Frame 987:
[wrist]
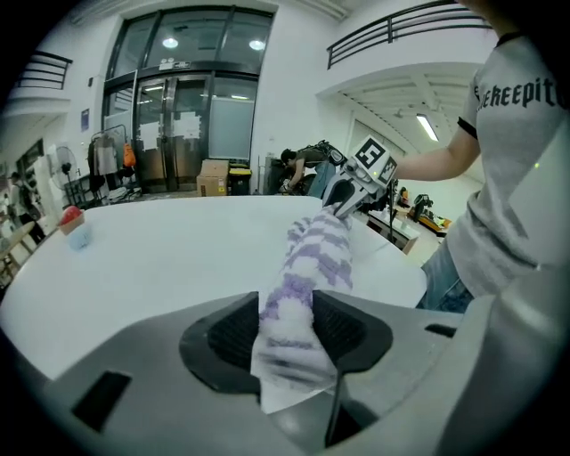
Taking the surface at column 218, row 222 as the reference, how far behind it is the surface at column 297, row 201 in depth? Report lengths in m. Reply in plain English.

Approximately 0.282 m.

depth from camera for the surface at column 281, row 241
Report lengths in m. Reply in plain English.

I'd estimate 0.317 m.

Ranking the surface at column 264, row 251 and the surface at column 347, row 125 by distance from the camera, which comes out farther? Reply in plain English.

The surface at column 347, row 125, it's more distant.

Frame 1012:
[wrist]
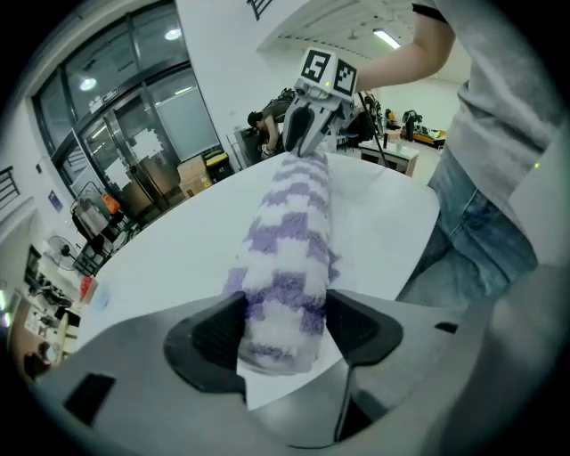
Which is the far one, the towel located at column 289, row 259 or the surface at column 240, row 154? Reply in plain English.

The surface at column 240, row 154, by depth.

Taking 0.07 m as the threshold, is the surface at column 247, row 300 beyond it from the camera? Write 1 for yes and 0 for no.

1

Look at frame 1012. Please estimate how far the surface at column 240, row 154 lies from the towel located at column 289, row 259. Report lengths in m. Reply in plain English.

roughly 2.885 m

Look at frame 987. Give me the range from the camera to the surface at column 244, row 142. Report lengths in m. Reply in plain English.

2.727 m.

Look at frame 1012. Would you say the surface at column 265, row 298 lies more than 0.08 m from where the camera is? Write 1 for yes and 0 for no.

1

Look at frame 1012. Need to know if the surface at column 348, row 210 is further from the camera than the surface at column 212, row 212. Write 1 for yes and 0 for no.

0

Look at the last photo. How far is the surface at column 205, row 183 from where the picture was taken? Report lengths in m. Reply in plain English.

2.161 m.

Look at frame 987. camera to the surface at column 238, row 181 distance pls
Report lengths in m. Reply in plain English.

The camera is 2.630 m from the surface at column 238, row 181.

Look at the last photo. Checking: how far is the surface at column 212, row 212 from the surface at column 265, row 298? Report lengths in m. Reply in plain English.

It comes to 0.296 m.

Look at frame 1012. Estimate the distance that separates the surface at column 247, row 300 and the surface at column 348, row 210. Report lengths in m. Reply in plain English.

Looks like 0.214 m.

